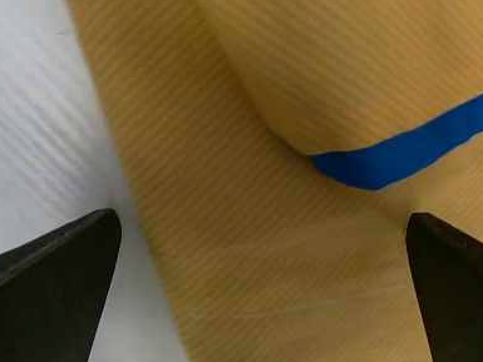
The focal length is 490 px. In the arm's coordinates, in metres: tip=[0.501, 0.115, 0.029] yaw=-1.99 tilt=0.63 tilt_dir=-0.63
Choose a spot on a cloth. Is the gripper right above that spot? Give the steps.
Cloth: pixel (329, 44)
Going straight down, the gripper lands at: (262, 221)
Offset right in the picture ≈ 0.014 m
Offset up in the picture ≈ 0.053 m
Picture right, in the arm's axes = (cos(yaw), sin(yaw)) = (cos(-1.99), sin(-1.99)) = (-0.407, -0.913)
Picture up, in the arm's axes = (-sin(yaw), cos(yaw)) = (0.913, -0.407)
Move = offset right × picture right + offset up × picture up = 0.014 × (-0.407, -0.913) + 0.053 × (0.913, -0.407) = (0.043, -0.034) m
Target = tip + move = (0.501, 0.115) + (0.043, -0.034) = (0.544, 0.081) m
Length of the move = √(0.043² + (-0.034)²) = 0.055 m
Lined up (within 0.02 m)? 0.055 ≥ 0.02, so no
